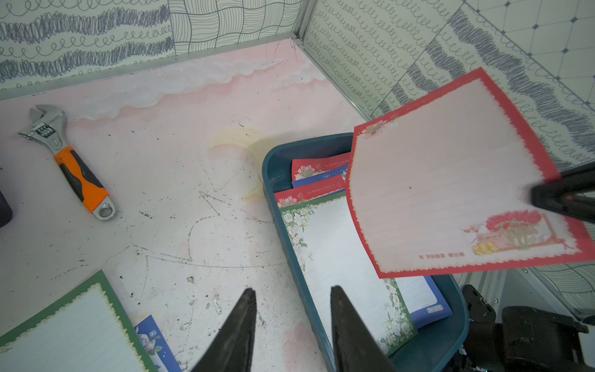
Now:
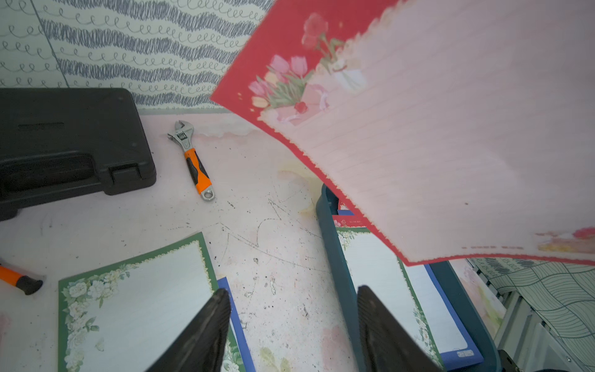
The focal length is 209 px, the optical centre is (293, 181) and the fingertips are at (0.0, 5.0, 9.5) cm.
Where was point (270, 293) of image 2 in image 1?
[214, 314]
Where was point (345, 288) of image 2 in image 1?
[300, 279]
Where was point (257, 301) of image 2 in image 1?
[198, 330]
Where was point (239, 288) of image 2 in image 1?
[172, 323]
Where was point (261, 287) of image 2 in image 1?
[201, 311]
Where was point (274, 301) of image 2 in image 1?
[221, 322]
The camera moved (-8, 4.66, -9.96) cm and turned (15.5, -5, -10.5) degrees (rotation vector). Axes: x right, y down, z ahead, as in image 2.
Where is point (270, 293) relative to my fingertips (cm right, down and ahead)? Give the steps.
Match in image 1: (214, 314)
Lens distortion: small
Corrected for the turn = (214, 314) rotated by (-15.5, 5, 10.5) degrees = (185, 384)
Parallax in y = 384 - 293 = 91 px
Pixels from centre = 384 - 181 = 203 px
Depth = (focal length · move down - pixels from centre · move ahead) / parallax = (209 · 4.66 - 203 · (-9.96)) / 91 = (973.94 - (-2021.88)) / 91 = 2995.82 / 91 = 32.9 cm
Right of the camera ≈ -3.6 cm
Down from the camera ≈ 16.6 cm
Offset = (right, down, depth) - fingertips = (-3.6, 16.6, 32.9) - (0.0, 5.0, 9.5) = (-3.6, 11.6, 23.4) cm
Would the fingertips close on that exact spot? no
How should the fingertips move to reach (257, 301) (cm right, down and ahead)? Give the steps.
Match in image 1: (198, 330)
Lens distortion: small
Corrected for the turn = (198, 330) rotated by (-15.5, 5, 10.5) degrees = (161, 402)
Parallax in y = 402 - 301 = 101 px
Pixels from centre = 402 - 181 = 221 px
Depth = (focal length · move down - pixels from centre · move ahead) / parallax = (209 · 4.66 - 221 · (-9.96)) / 101 = (973.94 - (-2201.16)) / 101 = 3175.1 / 101 = 31.4 cm
Right of the camera ≈ -5.4 cm
Down from the camera ≈ 16.9 cm
Offset = (right, down, depth) - fingertips = (-5.4, 16.9, 31.4) - (0.0, 5.0, 9.5) = (-5.4, 11.9, 21.9) cm
Would the fingertips close on that exact spot? no
